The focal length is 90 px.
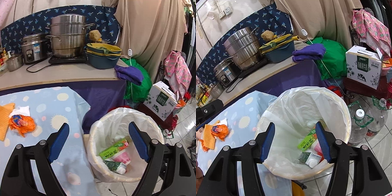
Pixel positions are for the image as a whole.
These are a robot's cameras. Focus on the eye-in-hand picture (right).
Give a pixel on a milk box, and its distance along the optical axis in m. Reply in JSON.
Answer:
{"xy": [364, 70], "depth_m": 0.480}

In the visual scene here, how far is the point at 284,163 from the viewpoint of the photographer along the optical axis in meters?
0.208

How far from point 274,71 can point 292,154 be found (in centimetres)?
41.8

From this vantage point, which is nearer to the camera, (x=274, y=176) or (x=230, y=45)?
(x=274, y=176)

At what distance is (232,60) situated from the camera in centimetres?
58.1

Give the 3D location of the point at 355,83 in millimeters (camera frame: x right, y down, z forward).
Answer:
(471, -118, 603)

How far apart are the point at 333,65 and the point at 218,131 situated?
0.773 meters

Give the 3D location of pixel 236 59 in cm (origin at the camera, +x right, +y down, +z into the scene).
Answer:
(-43.7, -29.6, 57.0)

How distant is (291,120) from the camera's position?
34.8 cm

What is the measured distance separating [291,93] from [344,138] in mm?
200

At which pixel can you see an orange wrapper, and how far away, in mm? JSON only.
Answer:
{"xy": [220, 130], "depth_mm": 288}

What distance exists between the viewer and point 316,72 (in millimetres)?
654

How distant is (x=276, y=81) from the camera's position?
62.6 cm

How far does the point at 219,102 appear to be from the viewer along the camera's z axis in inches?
4.22

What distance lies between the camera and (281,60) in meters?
0.567

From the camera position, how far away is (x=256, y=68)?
2.148ft

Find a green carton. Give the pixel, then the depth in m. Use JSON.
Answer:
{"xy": [307, 142], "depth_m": 0.362}

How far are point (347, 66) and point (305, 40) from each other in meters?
0.486

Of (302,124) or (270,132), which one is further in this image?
(302,124)

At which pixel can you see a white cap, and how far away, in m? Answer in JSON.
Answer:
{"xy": [313, 164], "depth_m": 0.240}

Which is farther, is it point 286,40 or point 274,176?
point 286,40

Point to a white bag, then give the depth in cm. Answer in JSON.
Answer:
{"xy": [344, 104], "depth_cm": 19.8}
